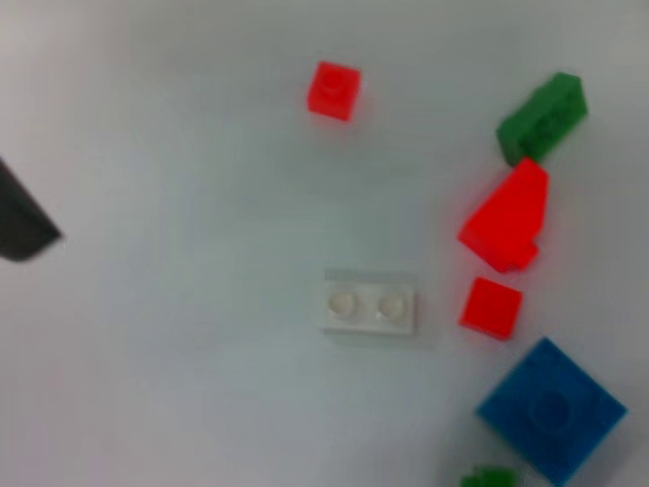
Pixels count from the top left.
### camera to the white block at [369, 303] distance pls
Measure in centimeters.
approx. 20 cm

